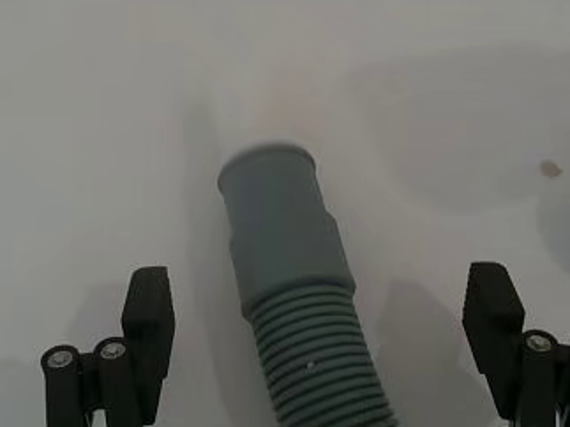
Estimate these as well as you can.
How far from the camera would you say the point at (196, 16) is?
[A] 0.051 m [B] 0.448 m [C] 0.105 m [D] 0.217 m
D
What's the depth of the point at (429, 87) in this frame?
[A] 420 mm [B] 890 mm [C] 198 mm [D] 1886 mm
C
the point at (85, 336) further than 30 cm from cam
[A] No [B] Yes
A
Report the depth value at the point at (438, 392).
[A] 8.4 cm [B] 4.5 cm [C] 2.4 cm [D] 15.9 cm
D
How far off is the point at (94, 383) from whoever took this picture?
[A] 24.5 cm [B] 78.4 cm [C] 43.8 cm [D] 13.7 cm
D
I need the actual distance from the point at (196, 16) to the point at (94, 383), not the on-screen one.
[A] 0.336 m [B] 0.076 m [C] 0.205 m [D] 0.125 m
D
